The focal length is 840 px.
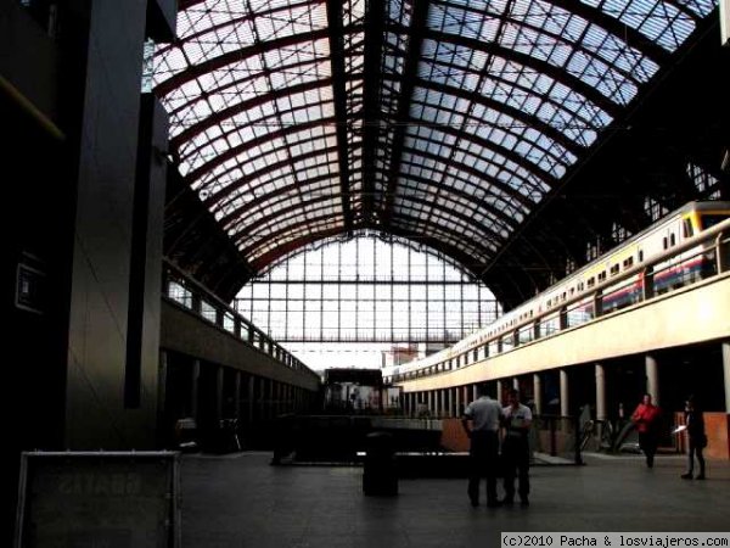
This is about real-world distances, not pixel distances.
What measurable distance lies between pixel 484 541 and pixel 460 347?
59227 mm

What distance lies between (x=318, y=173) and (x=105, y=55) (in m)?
57.1

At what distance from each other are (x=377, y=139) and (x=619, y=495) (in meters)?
51.1

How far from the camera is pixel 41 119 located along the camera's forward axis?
9219mm

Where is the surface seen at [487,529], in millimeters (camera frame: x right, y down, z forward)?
(1355, 2825, 9312)

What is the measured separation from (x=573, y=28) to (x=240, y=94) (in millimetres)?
18688

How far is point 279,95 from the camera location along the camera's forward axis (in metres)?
47.2

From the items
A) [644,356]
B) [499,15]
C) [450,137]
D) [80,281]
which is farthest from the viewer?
[450,137]

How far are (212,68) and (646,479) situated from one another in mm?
32273

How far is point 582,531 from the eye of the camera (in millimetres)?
8922

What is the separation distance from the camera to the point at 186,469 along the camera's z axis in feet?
61.4

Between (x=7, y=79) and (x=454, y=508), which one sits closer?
(x=7, y=79)

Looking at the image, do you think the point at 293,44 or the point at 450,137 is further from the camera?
the point at 450,137

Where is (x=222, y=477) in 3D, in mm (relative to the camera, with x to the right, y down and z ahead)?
(-2781, 3964, 16344)

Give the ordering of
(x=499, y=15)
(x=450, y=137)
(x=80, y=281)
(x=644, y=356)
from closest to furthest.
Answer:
1. (x=80, y=281)
2. (x=644, y=356)
3. (x=499, y=15)
4. (x=450, y=137)

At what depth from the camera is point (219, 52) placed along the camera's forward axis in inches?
1641

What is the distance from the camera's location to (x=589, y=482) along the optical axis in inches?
594

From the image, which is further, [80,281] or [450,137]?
[450,137]

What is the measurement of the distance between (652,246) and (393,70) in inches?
991

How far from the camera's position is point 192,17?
38219 millimetres

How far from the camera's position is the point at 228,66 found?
4394 cm

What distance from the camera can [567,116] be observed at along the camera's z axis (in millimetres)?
48156

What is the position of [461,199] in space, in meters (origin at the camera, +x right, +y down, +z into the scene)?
(8.48, -6.56, 73.62)
